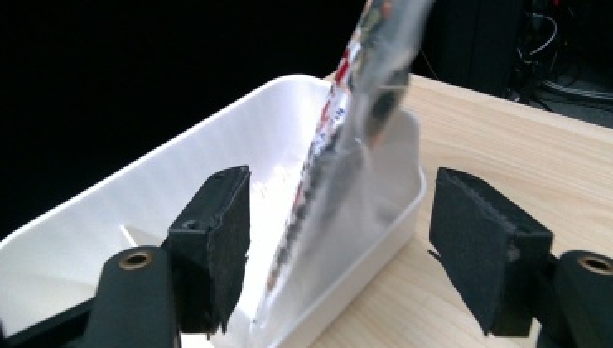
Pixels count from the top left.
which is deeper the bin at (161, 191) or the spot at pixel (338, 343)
bin at (161, 191)
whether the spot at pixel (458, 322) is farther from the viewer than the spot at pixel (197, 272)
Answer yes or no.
yes
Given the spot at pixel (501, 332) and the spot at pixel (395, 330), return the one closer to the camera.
spot at pixel (501, 332)
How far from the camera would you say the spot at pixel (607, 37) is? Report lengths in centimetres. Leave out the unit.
130.2
